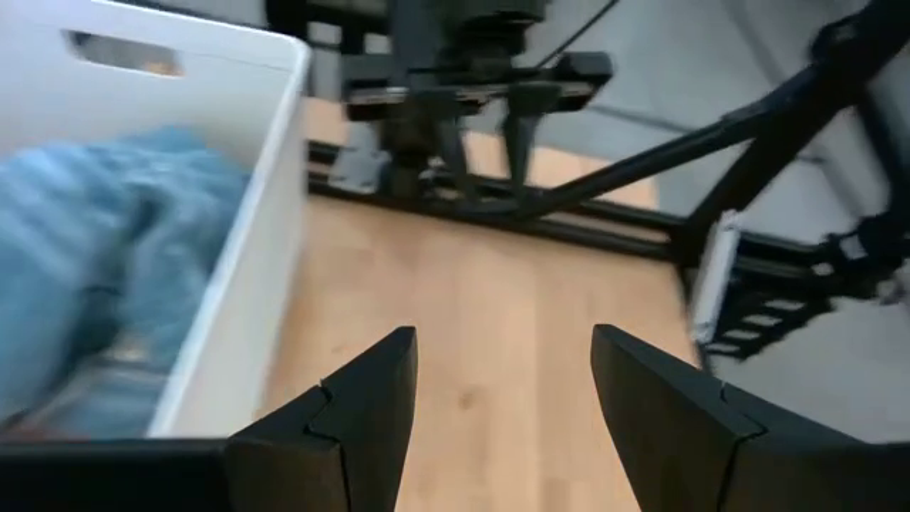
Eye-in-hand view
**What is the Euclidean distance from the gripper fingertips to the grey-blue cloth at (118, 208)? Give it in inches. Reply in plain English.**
It measures 9.8 inches.

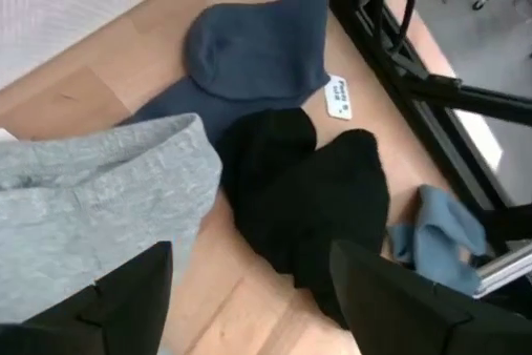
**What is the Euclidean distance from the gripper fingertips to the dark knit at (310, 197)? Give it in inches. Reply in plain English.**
It measures 6.2 inches.

